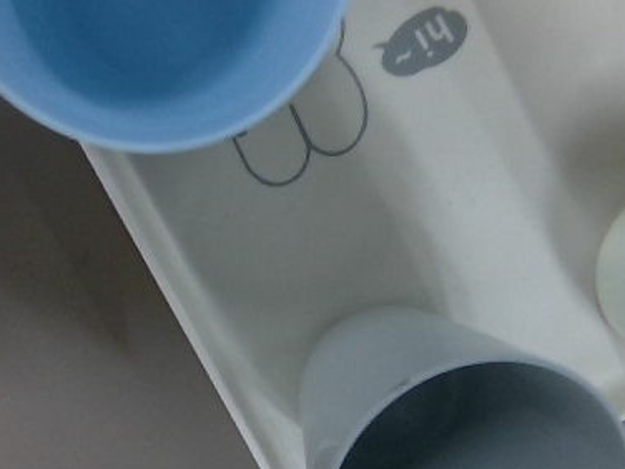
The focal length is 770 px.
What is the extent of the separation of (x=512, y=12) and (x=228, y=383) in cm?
14.3

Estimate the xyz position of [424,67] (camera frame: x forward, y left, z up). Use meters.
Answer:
(0.237, -0.034, 0.050)

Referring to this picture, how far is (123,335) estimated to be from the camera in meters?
0.234

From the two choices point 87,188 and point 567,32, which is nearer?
point 87,188

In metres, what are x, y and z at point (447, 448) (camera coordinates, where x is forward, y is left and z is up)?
(0.240, -0.042, -0.067)

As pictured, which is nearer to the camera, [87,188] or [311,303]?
[87,188]

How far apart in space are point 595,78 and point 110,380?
0.587 feet

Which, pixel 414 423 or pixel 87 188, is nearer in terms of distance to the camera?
pixel 87 188

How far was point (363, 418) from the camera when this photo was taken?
16.5cm

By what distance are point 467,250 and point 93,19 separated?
0.133 m

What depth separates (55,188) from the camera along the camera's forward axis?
22.2 cm

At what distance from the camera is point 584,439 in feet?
0.647

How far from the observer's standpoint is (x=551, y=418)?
209mm

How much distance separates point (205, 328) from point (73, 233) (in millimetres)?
49

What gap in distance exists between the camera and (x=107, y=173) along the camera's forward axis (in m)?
0.219

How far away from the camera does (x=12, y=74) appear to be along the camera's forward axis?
0.141m

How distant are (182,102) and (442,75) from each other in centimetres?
9.0

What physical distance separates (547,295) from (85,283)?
0.149m

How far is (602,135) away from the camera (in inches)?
9.94

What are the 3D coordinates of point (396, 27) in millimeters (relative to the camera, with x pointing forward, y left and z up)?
(233, -25, 61)

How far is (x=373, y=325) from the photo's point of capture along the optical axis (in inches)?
9.02
